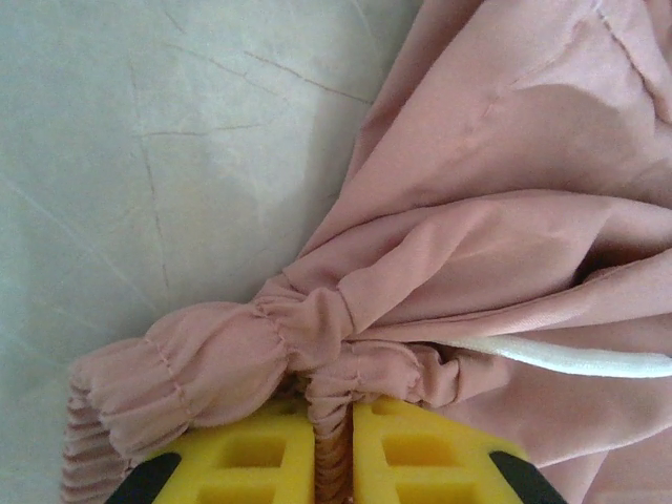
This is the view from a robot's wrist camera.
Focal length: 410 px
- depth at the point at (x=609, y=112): 8.0 cm
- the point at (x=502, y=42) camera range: 6.8 cm
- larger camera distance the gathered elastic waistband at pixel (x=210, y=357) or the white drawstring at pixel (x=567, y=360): the white drawstring
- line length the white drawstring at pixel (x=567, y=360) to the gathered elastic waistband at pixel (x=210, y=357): 8.0 cm
